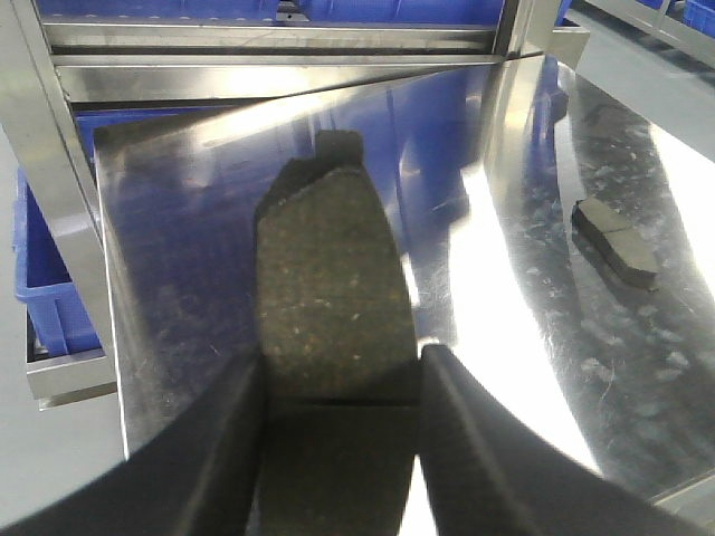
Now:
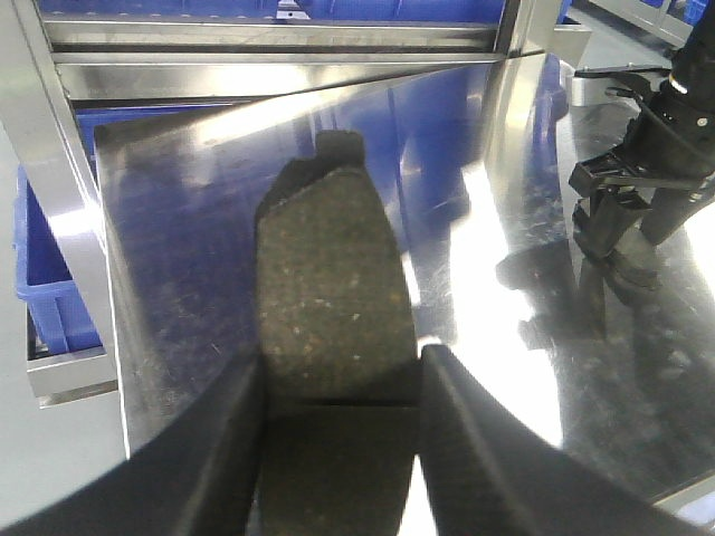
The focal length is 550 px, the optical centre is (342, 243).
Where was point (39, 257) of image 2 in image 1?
[39, 259]
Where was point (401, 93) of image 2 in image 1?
[400, 94]
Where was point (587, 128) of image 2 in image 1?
[585, 130]
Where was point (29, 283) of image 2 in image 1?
[29, 285]
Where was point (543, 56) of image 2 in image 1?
[542, 57]
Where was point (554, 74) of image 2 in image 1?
[553, 75]
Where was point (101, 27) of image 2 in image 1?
[100, 29]
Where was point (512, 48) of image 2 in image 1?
[510, 50]
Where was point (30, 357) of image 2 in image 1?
[30, 360]
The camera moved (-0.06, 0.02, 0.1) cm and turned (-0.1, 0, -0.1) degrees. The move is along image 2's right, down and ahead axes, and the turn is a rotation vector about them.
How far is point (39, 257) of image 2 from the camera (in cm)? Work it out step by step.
In image 1: (39, 259)
Lens distortion: small
With the camera's turn undone = (39, 259) rotated by (0.1, 0, 0.1) degrees = (39, 258)
Shift in y = 258 − 257 = 1 px, too small to triangulate
Depth by eye ≈ 87.8 cm
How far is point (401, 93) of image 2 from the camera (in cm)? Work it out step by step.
In image 1: (400, 94)
Lens distortion: small
With the camera's turn undone = (400, 94) rotated by (0.1, 0, 0.1) degrees = (400, 93)
Shift in x = 400 − 401 = -1 px, too small to triangulate
Depth by eye ≈ 68.3 cm
